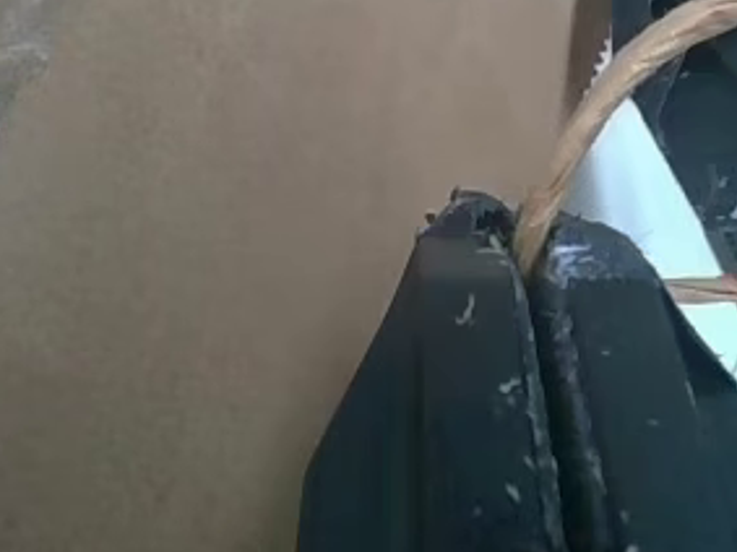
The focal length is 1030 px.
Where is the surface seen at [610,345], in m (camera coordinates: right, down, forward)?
(0.016, 0.005, 0.069)

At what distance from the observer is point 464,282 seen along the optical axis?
0.075 m

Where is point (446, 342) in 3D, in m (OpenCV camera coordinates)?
(0.005, 0.004, 0.070)

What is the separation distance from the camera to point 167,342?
0.105 m

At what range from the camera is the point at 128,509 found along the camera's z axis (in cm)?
9.8

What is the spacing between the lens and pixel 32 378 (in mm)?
96

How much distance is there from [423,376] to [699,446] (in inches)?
0.70

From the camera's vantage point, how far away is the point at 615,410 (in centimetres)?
6.5

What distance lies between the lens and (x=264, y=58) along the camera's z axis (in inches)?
4.85

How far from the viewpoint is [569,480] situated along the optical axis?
6.3 cm

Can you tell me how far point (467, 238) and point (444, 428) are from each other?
21mm

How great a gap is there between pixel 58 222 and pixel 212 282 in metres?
0.017

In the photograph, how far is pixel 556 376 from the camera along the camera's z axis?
0.069 metres

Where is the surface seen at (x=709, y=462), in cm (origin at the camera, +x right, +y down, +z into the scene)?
(2.1, 1.1, 6.3)

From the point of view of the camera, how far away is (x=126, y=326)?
103mm
